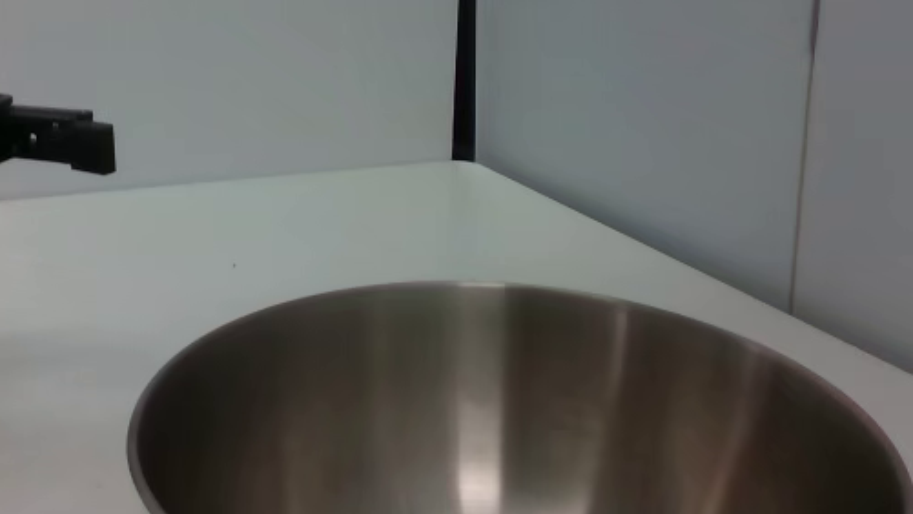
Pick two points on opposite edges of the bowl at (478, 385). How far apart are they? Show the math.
True span ≈ 22.0 cm
Edge pixels: (133, 414), (868, 414)
Apparent span = 868 - 133 = 735 px
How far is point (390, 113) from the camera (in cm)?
97.9
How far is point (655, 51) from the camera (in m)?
0.771
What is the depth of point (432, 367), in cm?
42.3
